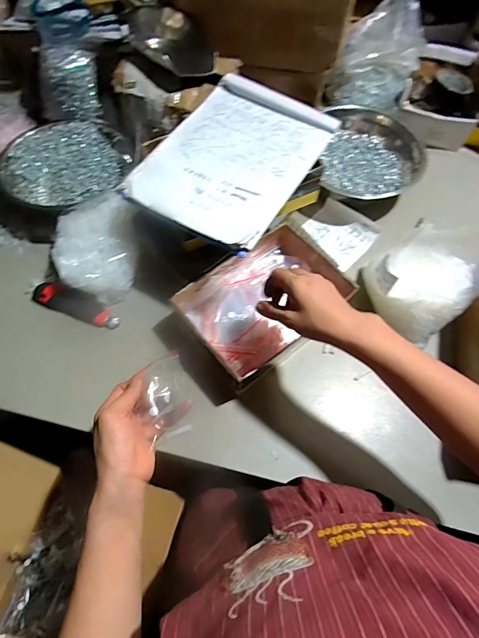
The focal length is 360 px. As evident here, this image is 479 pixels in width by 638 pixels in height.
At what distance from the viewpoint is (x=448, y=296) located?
0.553 metres

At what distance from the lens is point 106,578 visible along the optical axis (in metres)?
0.308

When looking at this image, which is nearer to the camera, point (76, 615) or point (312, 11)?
point (76, 615)

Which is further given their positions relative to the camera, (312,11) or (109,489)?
(312,11)

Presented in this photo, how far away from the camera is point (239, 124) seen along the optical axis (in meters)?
0.605

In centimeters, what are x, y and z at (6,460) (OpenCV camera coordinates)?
(-41.3, 25.2, 60.0)

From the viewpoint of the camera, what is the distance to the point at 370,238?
2.304ft

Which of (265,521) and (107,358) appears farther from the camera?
(107,358)

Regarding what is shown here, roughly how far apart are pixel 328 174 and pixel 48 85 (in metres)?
0.589

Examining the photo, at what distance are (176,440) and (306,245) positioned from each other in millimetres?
381

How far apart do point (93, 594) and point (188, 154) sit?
57.1cm

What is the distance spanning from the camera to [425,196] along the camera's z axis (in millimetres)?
731

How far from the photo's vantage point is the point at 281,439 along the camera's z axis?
528 mm

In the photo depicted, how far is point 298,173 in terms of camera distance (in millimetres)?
549

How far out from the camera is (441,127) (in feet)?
2.594

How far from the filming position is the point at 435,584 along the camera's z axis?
21.6 centimetres

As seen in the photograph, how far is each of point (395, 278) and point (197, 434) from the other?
38.0cm

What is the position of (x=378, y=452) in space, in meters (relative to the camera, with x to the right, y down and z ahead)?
(0.213, 0.206, 0.538)

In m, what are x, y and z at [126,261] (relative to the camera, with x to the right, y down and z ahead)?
(-0.192, -0.095, 0.609)

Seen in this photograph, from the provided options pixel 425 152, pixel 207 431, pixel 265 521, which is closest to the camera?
pixel 265 521

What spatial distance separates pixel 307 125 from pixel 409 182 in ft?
0.893

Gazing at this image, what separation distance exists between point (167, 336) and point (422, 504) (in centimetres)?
44.4

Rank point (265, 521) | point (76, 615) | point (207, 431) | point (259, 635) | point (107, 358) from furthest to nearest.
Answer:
point (107, 358)
point (207, 431)
point (265, 521)
point (76, 615)
point (259, 635)
